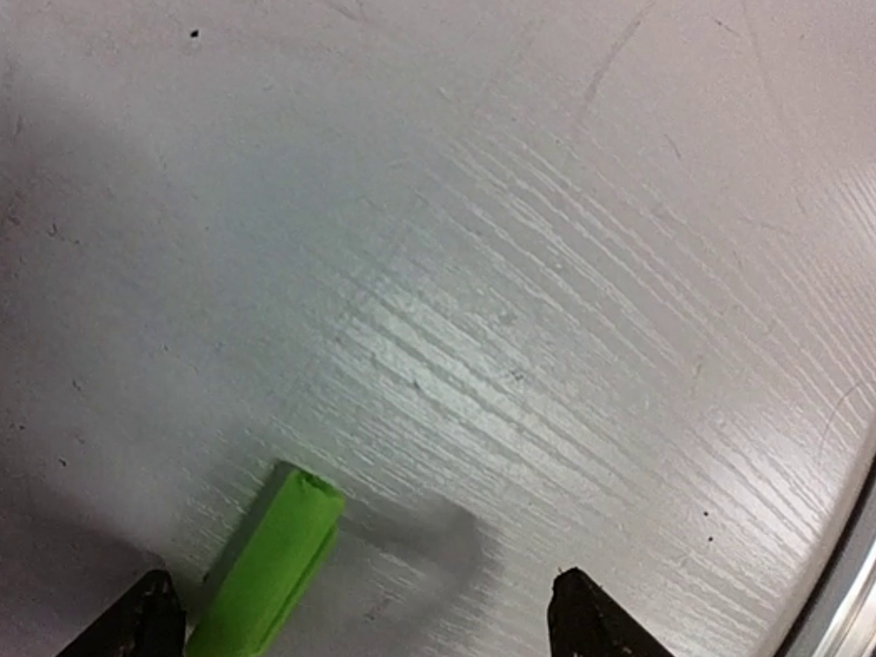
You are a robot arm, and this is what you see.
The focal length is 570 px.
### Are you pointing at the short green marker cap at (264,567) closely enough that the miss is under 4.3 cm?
yes

